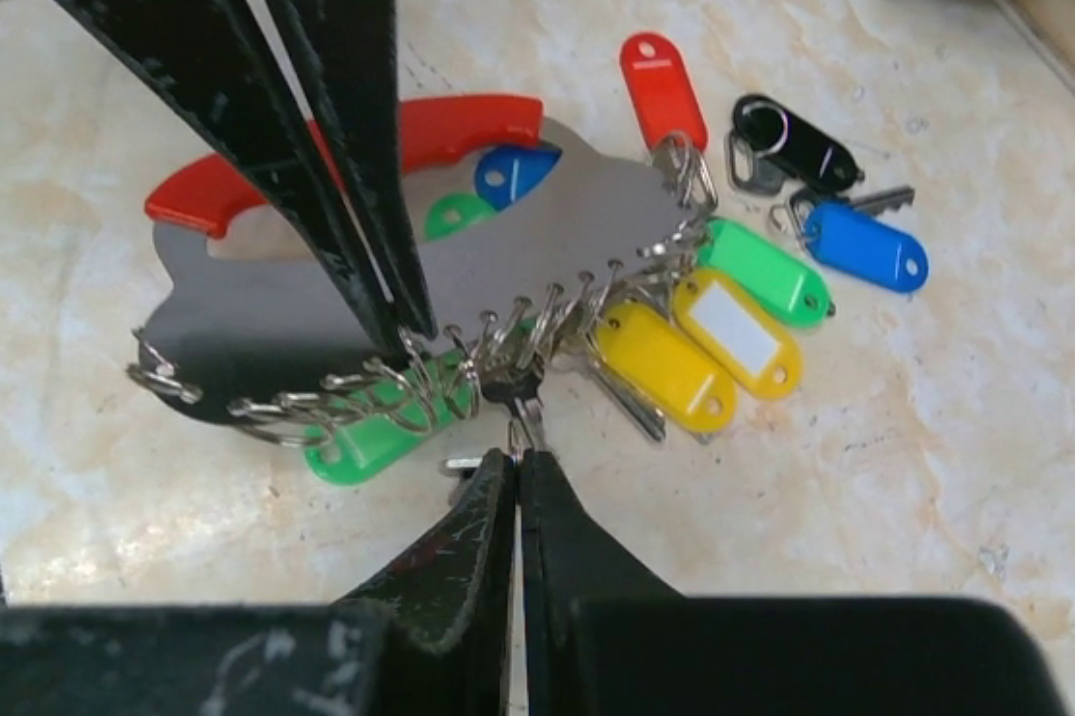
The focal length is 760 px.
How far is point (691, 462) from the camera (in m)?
0.23
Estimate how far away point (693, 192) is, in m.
0.21
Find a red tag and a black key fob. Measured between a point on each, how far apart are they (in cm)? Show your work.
Red tag: pixel (662, 93), depth ≈ 25.1 cm
Black key fob: pixel (778, 136), depth ≈ 25.2 cm
Offset across the image ≈ 4.1 cm
Depth offset = 25.2 - 25.1 = 0.1 cm
Total distance = √(offset across the image² + depth offset²) = √(4.1² + 0.1²) = 4.1 cm
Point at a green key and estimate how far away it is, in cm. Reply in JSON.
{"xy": [782, 282], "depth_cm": 24.1}
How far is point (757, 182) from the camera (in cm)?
25.2
